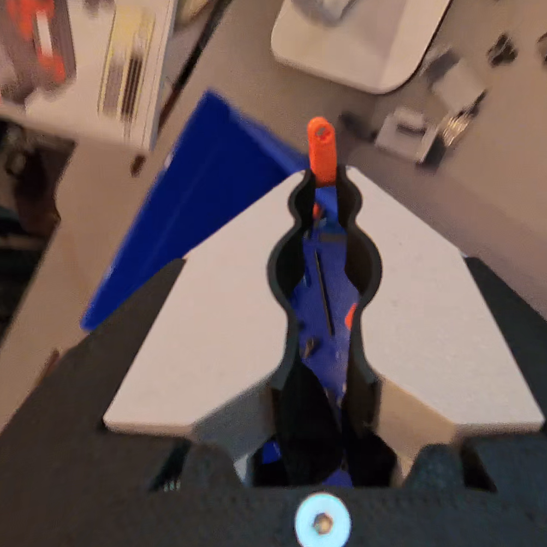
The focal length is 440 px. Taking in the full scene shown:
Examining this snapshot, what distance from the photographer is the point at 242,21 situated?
1.401ft

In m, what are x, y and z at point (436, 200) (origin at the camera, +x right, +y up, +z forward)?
(0.109, 0.049, 0.275)

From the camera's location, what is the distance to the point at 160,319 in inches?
3.34

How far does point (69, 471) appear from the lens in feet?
0.215

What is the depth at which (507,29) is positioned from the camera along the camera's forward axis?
0.245 metres

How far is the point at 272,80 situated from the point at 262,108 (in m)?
0.028

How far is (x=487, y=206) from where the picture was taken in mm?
251

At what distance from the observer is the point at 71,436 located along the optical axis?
2.73 inches

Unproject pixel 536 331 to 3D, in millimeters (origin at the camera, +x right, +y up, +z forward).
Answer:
(47, -10, 75)

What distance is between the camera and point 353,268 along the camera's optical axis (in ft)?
0.348

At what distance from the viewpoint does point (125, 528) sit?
5.5 centimetres

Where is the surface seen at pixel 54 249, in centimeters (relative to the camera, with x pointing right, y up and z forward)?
(-31.3, 4.3, 68.7)

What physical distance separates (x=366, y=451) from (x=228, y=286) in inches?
9.71

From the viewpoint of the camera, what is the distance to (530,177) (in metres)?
0.234
